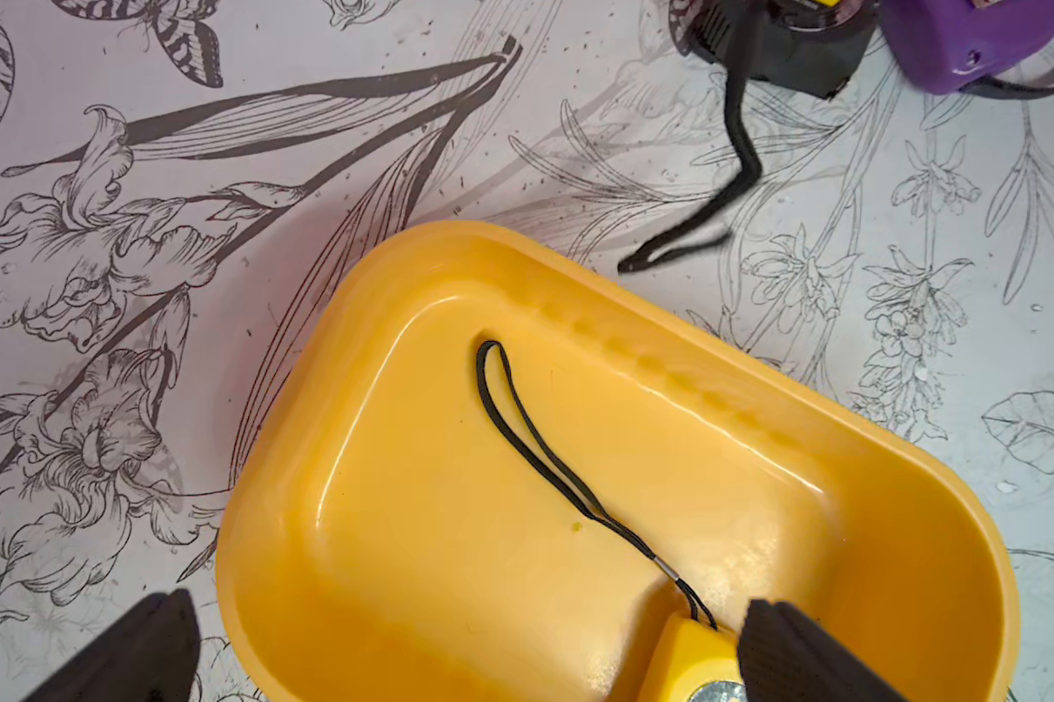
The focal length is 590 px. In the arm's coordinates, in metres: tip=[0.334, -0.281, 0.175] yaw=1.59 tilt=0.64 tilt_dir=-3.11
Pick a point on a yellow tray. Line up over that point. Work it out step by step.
Yellow tray: at (443, 619)
Spot straight below the gripper: (478, 491)
Error right in the picture ~ -0.015 m
Error up in the picture ~ -0.049 m
Picture right, in the arm's axes = (cos(yaw), sin(yaw)) = (cos(1.59), sin(1.59)) = (-0.019, 1.000)
Picture up, in the arm's axes = (-sin(yaw), cos(yaw)) = (-1.000, -0.019)
Move = error right * picture right + error up * picture up = -0.015 * (-0.019, 1.000) + (-0.049) * (-1.000, -0.019) = (0.049, -0.014) m
New position = tip + move = (0.334, -0.281) + (0.049, -0.014) = (0.383, -0.295) m
Length of the move = sqrt(0.049**2 + (-0.014)**2) = 0.051 m
Already lined up (within 0.02 m)? 0.051 >= 0.02, so no
